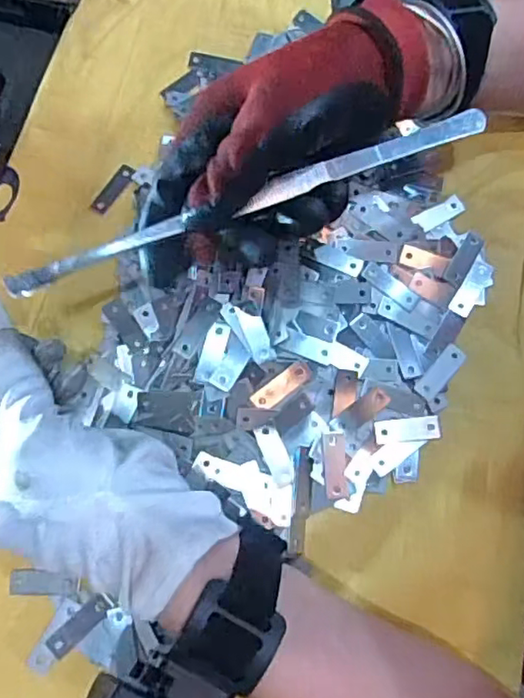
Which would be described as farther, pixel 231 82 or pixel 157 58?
pixel 157 58

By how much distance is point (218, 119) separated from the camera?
269mm

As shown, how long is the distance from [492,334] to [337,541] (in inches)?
5.59

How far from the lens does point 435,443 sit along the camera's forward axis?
0.317m

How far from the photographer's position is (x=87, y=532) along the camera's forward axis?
0.233 m

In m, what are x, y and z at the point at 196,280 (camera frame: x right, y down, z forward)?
(-0.035, -0.038, 0.335)

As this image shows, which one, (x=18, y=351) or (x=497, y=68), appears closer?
(x=18, y=351)

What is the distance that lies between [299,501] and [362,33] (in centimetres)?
23.1

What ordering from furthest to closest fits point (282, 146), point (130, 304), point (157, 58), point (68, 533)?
point (157, 58)
point (130, 304)
point (282, 146)
point (68, 533)

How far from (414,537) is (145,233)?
20.2cm

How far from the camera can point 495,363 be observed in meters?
0.325

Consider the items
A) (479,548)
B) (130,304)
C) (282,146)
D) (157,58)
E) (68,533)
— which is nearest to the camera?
(68,533)

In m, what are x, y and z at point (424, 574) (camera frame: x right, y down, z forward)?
(0.083, 0.114, 0.303)

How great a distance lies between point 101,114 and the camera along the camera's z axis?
0.387 metres

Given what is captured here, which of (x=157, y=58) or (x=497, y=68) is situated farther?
(x=157, y=58)

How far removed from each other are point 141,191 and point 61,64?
10.7cm

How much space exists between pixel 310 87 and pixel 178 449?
0.622ft

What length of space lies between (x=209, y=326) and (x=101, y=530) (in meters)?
0.131

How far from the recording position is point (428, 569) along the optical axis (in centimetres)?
30.3

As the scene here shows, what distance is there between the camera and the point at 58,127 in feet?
1.255

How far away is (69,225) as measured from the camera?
0.374 m

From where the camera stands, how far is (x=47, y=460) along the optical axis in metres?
0.237

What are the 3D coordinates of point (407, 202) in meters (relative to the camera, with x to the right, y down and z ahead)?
(0.089, -0.089, 0.355)
